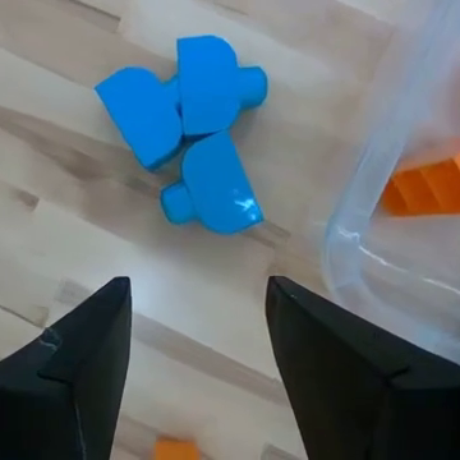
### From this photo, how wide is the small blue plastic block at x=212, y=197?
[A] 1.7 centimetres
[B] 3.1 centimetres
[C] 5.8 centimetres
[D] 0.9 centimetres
C

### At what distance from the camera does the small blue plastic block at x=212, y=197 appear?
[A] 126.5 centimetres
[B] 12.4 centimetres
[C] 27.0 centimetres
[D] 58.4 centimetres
C

